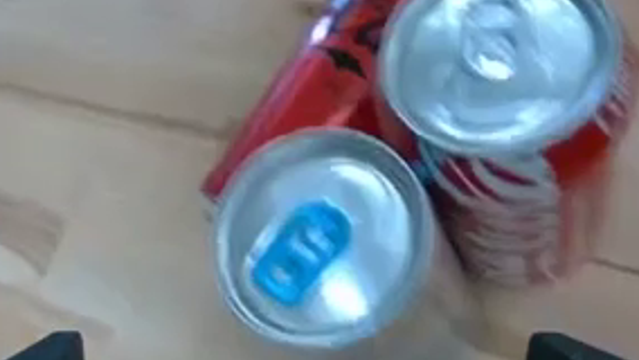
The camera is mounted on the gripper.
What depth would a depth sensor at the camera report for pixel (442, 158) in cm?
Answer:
18.4 cm
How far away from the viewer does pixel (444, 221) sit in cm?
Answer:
22.1 cm
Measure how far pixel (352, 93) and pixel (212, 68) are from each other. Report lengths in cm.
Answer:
12.1 cm
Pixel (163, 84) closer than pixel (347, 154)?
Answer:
No
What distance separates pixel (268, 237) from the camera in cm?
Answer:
17.4 cm
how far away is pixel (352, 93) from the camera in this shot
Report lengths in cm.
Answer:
26.1 cm
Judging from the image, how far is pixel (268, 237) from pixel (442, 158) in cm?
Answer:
4.7 cm
